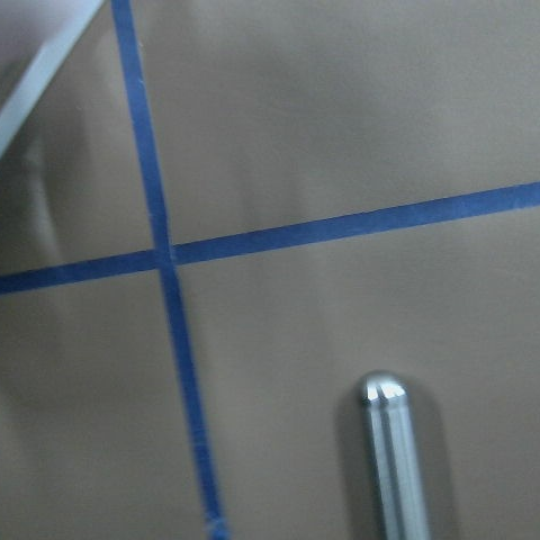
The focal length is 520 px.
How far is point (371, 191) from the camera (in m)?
0.23
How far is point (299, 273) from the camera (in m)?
0.24
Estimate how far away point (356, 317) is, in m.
0.24
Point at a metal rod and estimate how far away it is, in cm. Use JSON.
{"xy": [401, 500], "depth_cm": 23.5}
